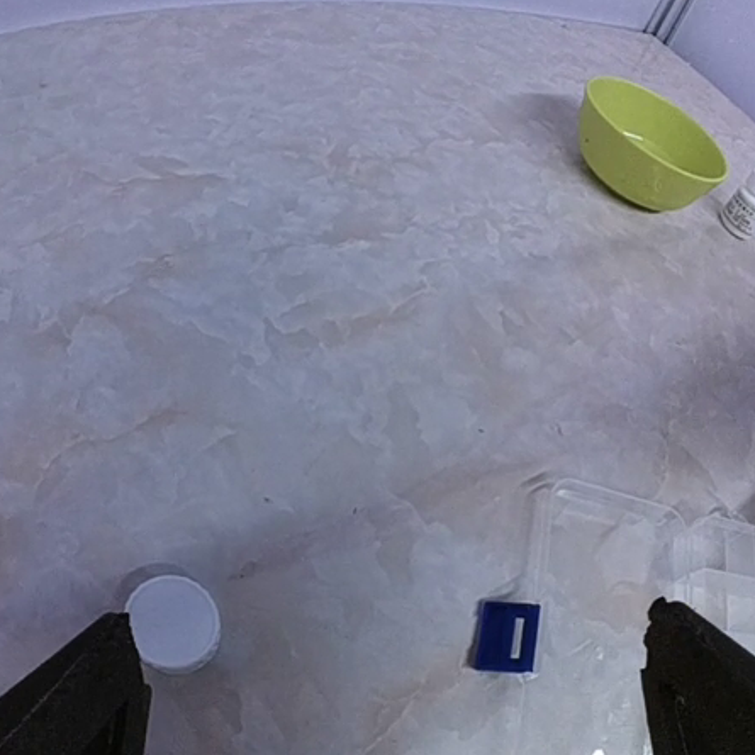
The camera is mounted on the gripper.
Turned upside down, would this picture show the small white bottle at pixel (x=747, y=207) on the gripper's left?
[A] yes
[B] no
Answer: [A]
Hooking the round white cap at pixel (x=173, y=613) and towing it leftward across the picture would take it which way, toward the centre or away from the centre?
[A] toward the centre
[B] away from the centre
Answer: [B]
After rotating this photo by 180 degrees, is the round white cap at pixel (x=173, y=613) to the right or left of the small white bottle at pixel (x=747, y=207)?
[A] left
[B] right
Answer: [B]
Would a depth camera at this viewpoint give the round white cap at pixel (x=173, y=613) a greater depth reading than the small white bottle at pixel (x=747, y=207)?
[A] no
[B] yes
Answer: [A]
